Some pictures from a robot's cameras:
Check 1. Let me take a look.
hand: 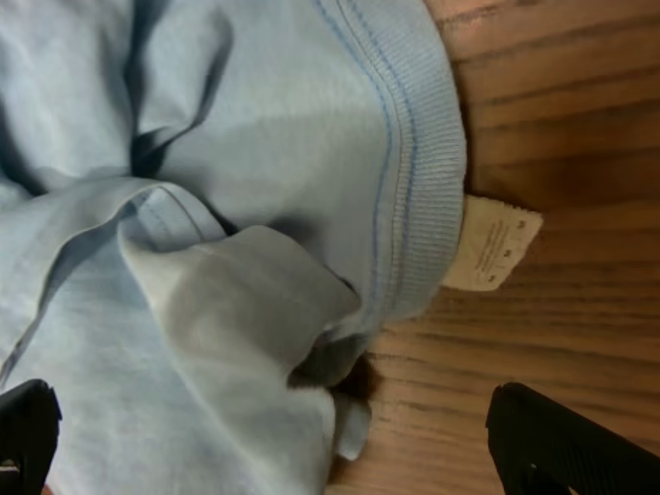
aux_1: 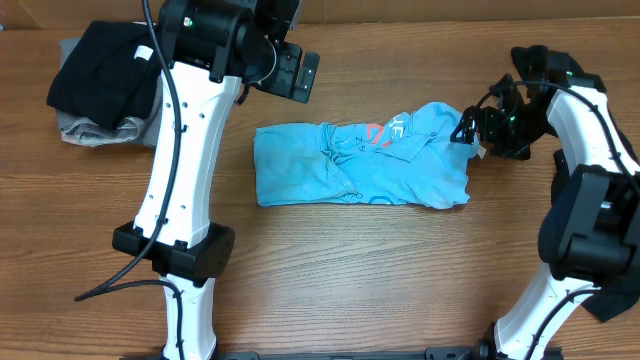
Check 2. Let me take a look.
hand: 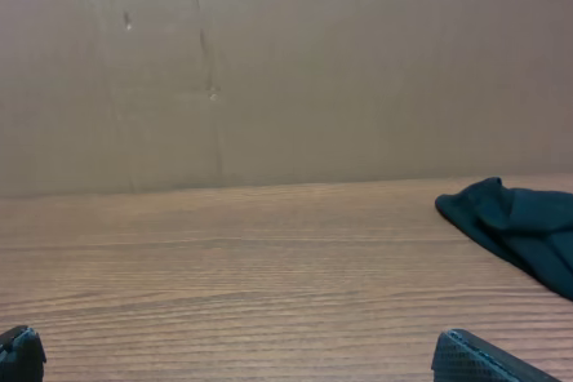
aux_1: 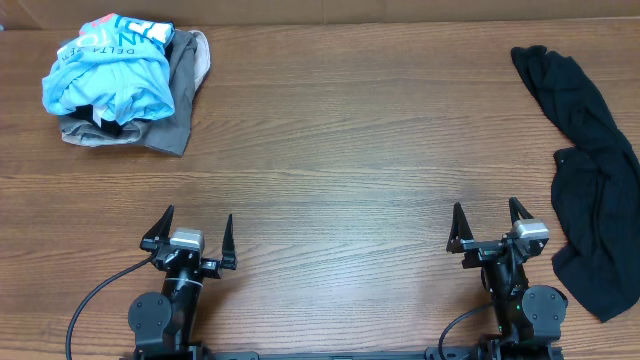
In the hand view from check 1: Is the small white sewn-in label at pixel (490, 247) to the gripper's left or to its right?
I'd say right.

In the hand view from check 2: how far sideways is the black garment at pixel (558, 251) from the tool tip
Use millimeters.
287 mm to the right.

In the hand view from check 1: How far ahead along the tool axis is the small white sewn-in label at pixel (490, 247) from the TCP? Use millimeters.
The small white sewn-in label at pixel (490, 247): 47 mm.

